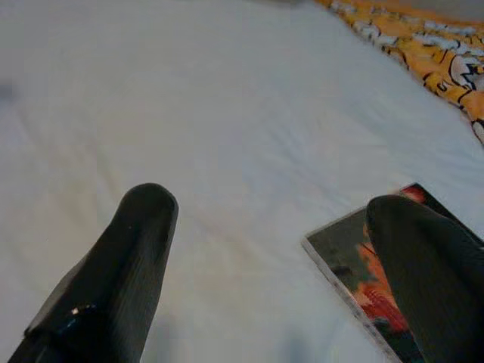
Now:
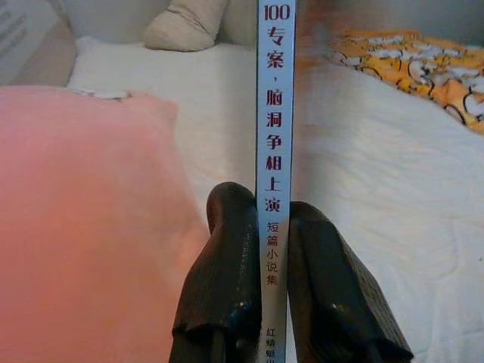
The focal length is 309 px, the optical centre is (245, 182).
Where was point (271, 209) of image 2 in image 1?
moved
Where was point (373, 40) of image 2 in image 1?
[433, 25]
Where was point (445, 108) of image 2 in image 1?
[472, 124]
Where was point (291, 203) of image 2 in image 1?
on the gripper
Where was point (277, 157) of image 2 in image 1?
moved
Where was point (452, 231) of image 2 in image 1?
[331, 335]
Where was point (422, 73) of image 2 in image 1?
[465, 72]
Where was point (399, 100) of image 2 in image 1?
[412, 99]
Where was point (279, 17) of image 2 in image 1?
moved
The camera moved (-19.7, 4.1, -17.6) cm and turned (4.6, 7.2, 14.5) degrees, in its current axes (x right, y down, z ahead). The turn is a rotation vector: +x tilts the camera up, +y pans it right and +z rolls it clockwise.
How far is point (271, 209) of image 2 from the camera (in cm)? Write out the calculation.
In image 1: it moved, so can't triangulate
Estimated depth: about 8.4 cm
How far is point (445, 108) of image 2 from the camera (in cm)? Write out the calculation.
In image 1: (472, 124)
Lens distortion: small
Corrected for the turn = (472, 124) rotated by (-4.6, -7.2, -14.5) degrees = (398, 107)
Disparity in x = 398 - 445 = -47 px
Pixels from centre = 398 - 245 = 153 px
Depth = (focal length * move right - pixels from centre * move ahead) / disparity = (309 * (-19.7) - 153 * (-17.6)) / (-47) = (-6087.3 - (-2692.8)) / (-47) = -3394.5 / (-47) = 72.2 cm
